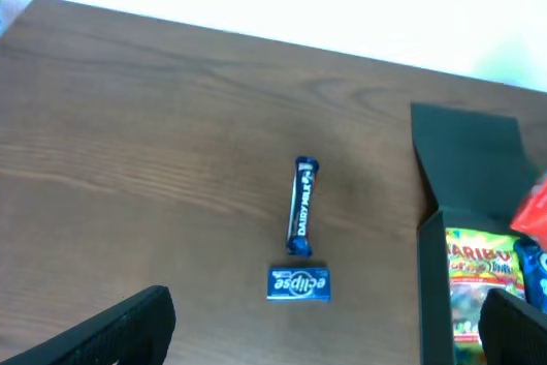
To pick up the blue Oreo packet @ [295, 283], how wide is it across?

Close to 38 millimeters.

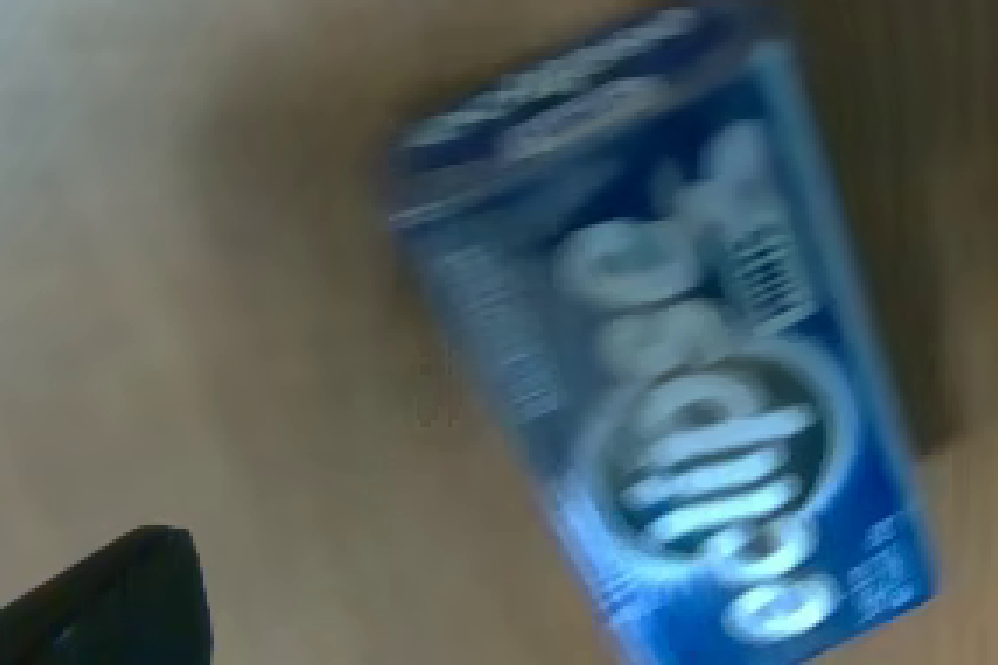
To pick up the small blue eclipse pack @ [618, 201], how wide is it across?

Close to 37 millimeters.

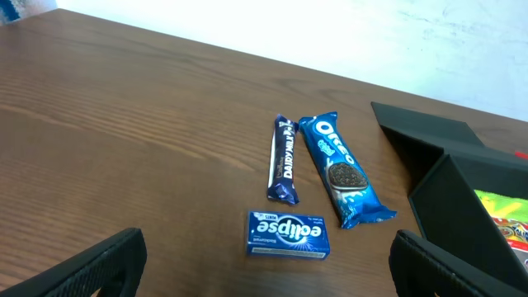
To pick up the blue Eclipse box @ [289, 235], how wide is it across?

Close to 39 millimeters.

